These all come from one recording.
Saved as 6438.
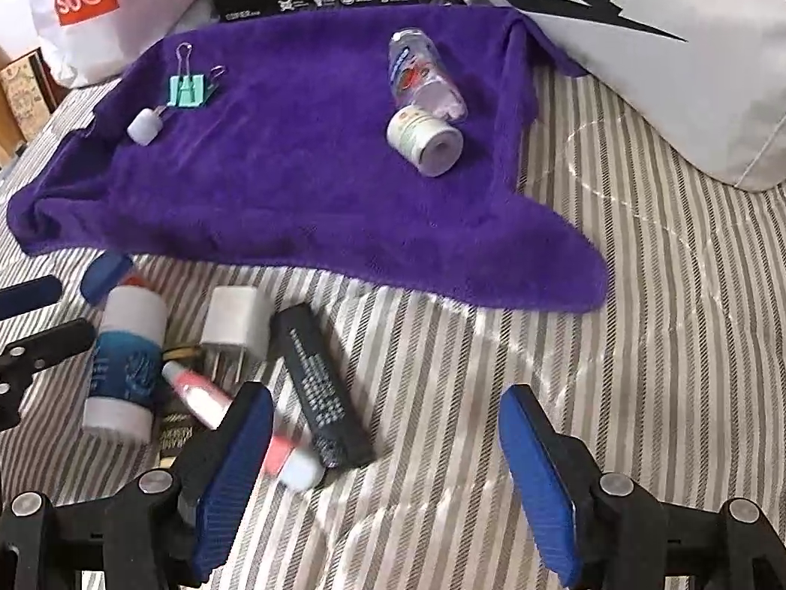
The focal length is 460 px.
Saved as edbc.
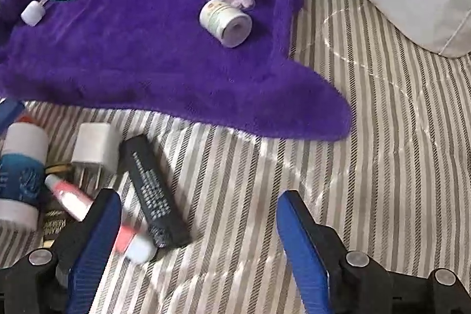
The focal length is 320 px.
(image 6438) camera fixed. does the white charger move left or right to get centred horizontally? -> right
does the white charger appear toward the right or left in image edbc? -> left
